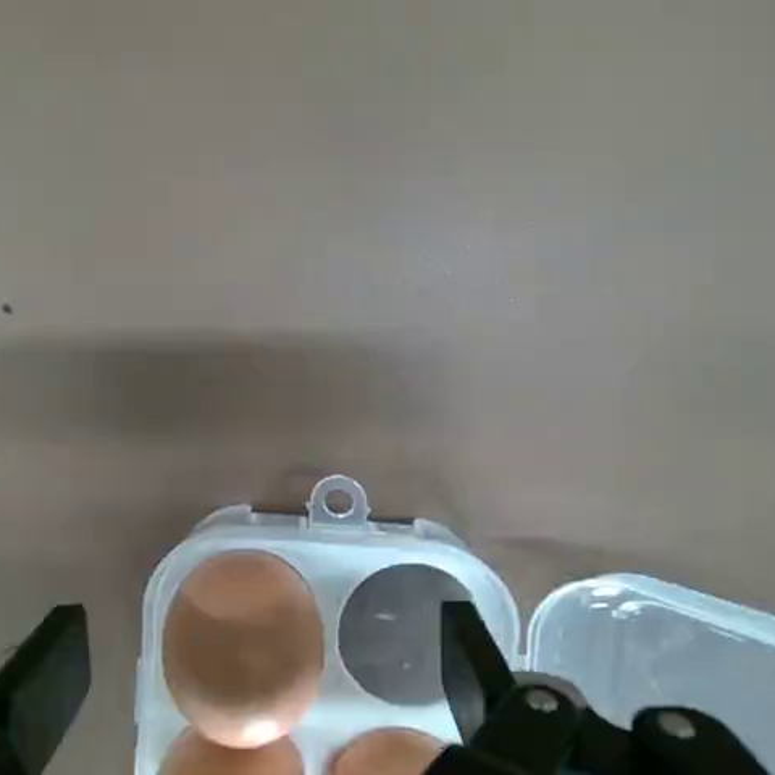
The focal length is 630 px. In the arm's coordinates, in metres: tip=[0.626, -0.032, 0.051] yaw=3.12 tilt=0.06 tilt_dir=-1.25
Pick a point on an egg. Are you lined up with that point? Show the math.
Egg: at (239, 648)
Where the gripper would land: (271, 601)
Error right in the image ≈ -0.008 m
Error up in the image ≈ -0.009 m
Image right, in the arm's axes = (cos(yaw), sin(yaw)) = (cos(3.12), sin(3.12)) = (-1.000, 0.022)
Image up, in the arm's axes = (-sin(yaw), cos(yaw)) = (-0.022, -1.000)
Move = error right × image right + error up × image up = -0.008 × (-1.000, 0.022) + (-0.009) × (-0.022, -1.000) = (0.008, 0.009) m
Goal = tip + move = (0.626, -0.032) + (0.008, 0.009) = (0.634, -0.023) m
Distance to move = √(0.008² + 0.009²) = 0.012 m
Lined up (within 0.02 m)? 0.012 < 0.02, so yes
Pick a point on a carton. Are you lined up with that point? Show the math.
Carton: at (326, 648)
Where the gripper would land: (271, 601)
Error right in the image ≈ 0.014 m
Error up in the image ≈ -0.019 m
Image right, in the arm's axes = (cos(yaw), sin(yaw)) = (cos(3.12), sin(3.12)) = (-1.000, 0.022)
Image up, in the arm's axes = (-sin(yaw), cos(yaw)) = (-0.022, -1.000)
Move = error right × image right + error up × image up = 0.014 × (-1.000, 0.022) + (-0.019) × (-0.022, -1.000) = (-0.014, 0.019) m
Goal = tip + move = (0.626, -0.032) + (-0.014, 0.019) = (0.612, -0.013) m
Distance to move = √((-0.014)² + 0.019²) = 0.024 m
Lined up (within 0.02 m)? 0.024 ≥ 0.02, so no
